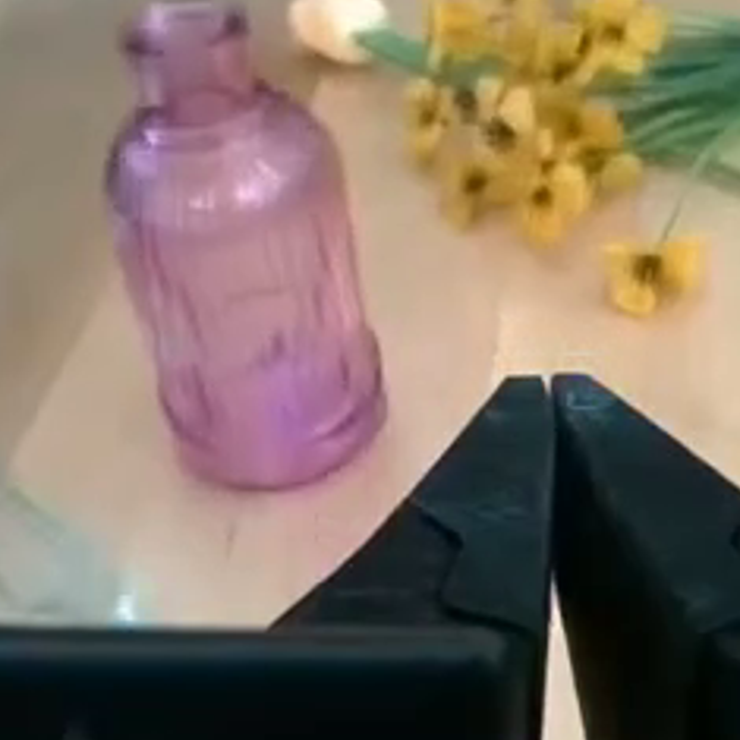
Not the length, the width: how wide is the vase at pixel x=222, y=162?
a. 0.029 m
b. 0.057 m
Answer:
b
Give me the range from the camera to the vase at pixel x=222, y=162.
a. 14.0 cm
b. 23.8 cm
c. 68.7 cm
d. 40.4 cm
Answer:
b
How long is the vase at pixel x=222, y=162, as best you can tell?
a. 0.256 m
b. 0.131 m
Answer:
b
